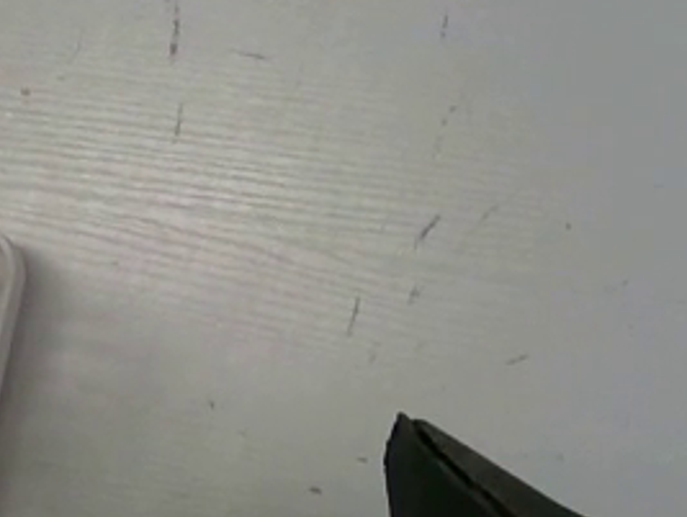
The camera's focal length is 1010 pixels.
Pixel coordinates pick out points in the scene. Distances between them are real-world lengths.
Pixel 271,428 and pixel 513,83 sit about 16.3 centimeters from each other.
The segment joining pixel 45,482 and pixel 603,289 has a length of 22.9 centimeters.
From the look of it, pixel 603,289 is 40.5 centimeters from the camera.
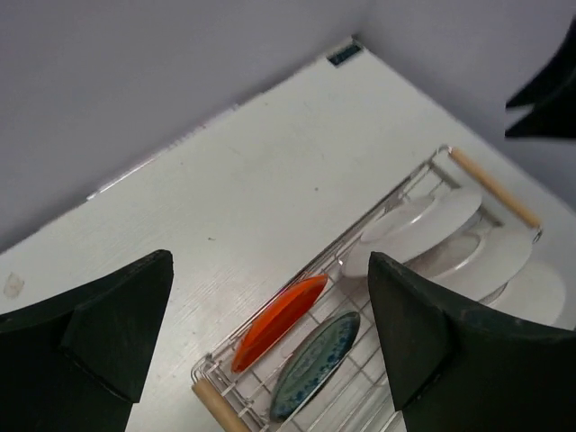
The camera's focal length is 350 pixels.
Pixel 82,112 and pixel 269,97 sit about 35.9 centimeters from each other.
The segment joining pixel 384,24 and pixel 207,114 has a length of 48.9 centimeters.
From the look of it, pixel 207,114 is 64.1 centimeters from the camera.
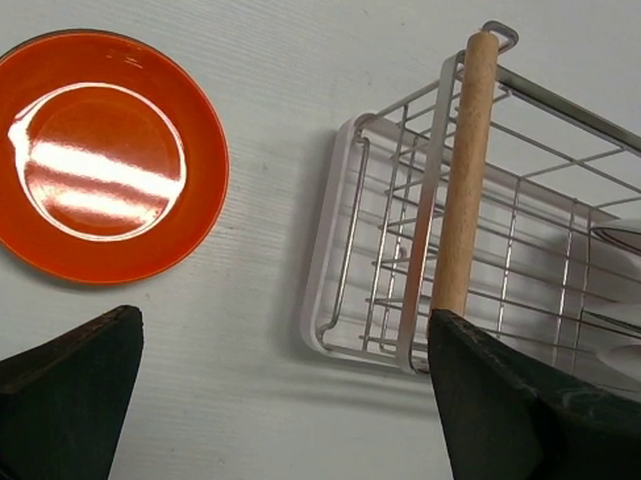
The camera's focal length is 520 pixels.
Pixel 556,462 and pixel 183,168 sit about 30.9 centimeters from each other.
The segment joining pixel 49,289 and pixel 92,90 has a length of 12.8 centimeters.
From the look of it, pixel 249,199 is 37.3 centimeters from the camera.
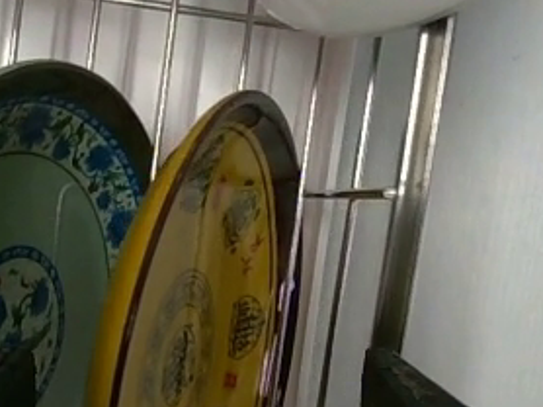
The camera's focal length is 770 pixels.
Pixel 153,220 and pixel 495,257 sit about 21.1 centimeters from each other.
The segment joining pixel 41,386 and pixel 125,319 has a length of 9.8 centimeters.
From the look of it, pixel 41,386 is 22.8 centimeters from the camera.
